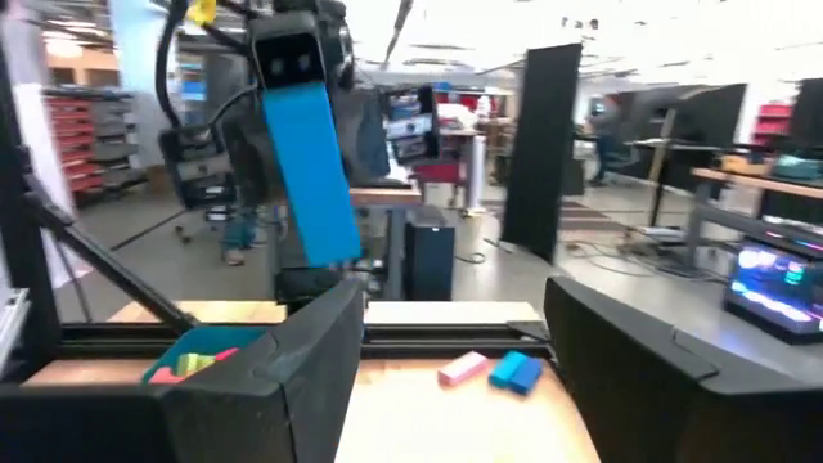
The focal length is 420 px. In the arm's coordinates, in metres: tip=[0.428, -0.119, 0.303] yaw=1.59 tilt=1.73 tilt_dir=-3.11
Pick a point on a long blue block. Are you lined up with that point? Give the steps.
Long blue block: pixel (296, 104)
Where the gripper would land if lowered vertically: below the picture
Error right in the picture ≈ -0.070 m
Error up in the picture ≈ 0.107 m
Picture right, in the arm's axes = (cos(yaw), sin(yaw)) = (cos(1.59), sin(1.59)) = (-0.019, 1.000)
Picture up, in the arm's axes = (-sin(yaw), cos(yaw)) = (-1.000, -0.019)
Move = error right × picture right + error up × picture up = -0.070 × (-0.019, 1.000) + 0.107 × (-1.000, -0.019) = (-0.106, -0.072) m
Goal = tip + move = (0.428, -0.119) + (-0.106, -0.072) = (0.322, -0.191) m
Length of the move = √((-0.106)² + (-0.072)²) = 0.128 m
Lined up (within 0.02 m)? 0.128 ≥ 0.02, so no
